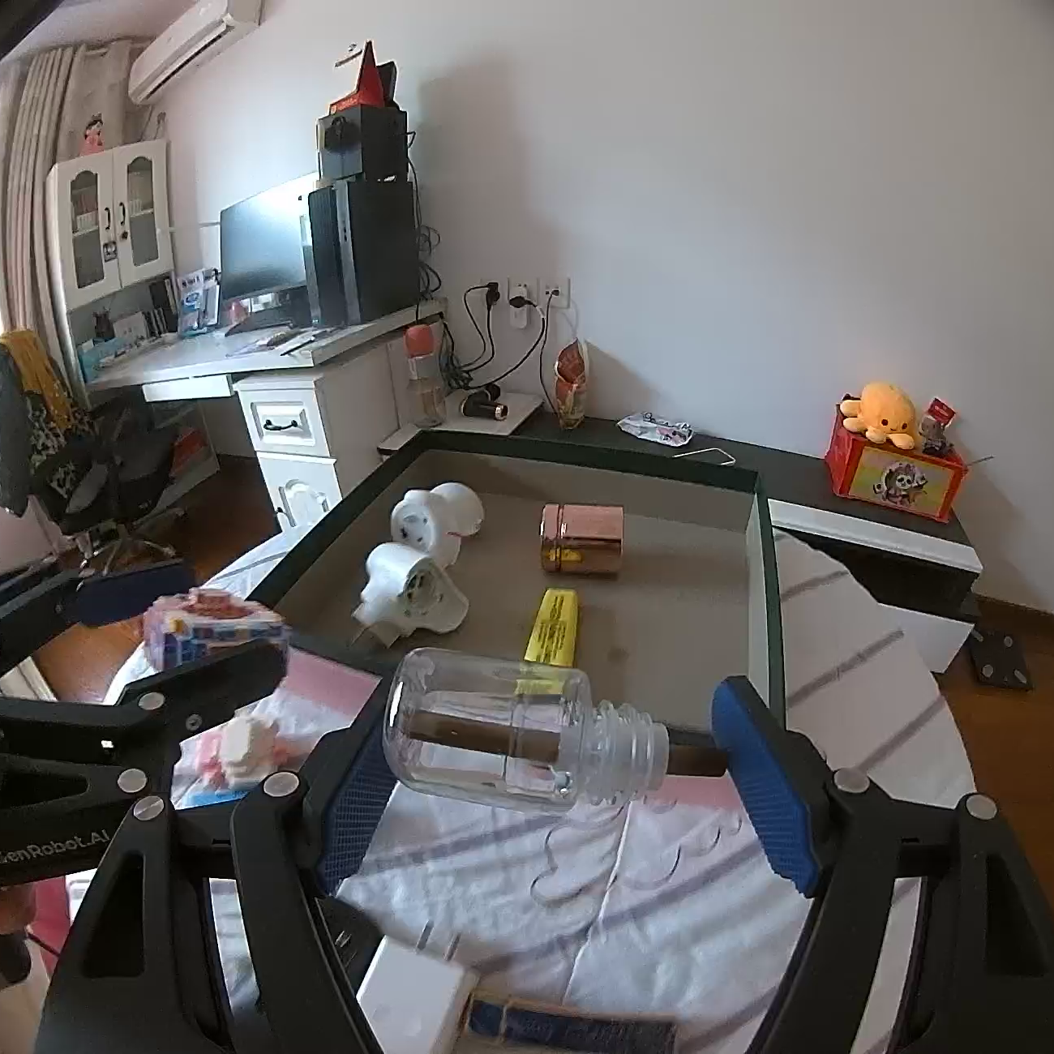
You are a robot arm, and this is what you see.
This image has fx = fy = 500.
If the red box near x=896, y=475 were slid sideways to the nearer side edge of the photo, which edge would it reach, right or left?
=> right
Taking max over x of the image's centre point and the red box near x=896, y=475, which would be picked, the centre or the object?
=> the object
